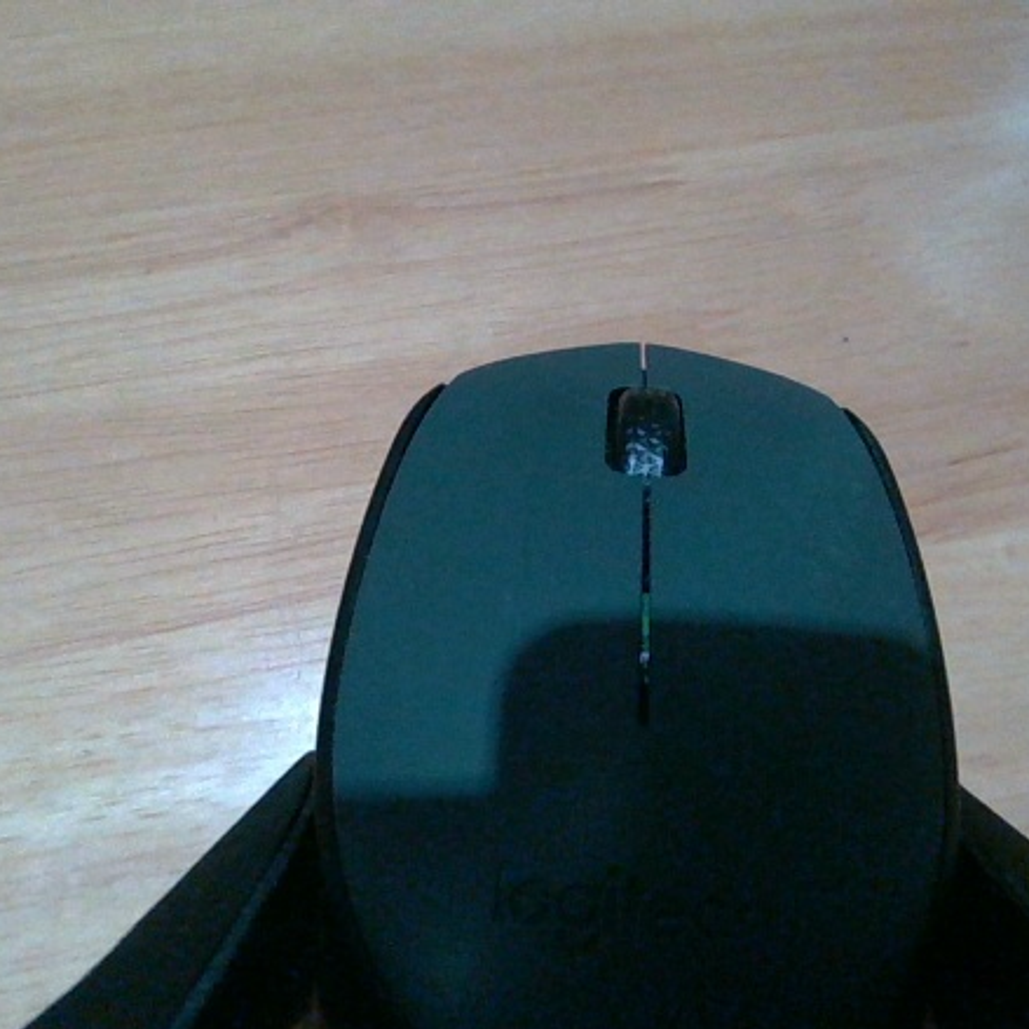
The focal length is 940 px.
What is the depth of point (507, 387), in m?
0.099
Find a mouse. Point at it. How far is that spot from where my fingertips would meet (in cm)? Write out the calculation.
Where the fingertips would meet: at (587, 783), depth ≈ 10.0 cm
Mouse: at (636, 748), depth ≈ 7.7 cm
Ahead = object depth - fingertip depth = 7.7 - 10.0 = -2.3 cm
Right of the fingertips ≈ 0.2 cm
Down from the fingertips ≈ -0.8 cm
Straight-line distance = √(ahead² + right² + down²) = √((-2.3)² + 0.2² + (-0.8)²) = 2.4 cm
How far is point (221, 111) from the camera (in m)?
0.146
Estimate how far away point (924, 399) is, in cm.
12.3
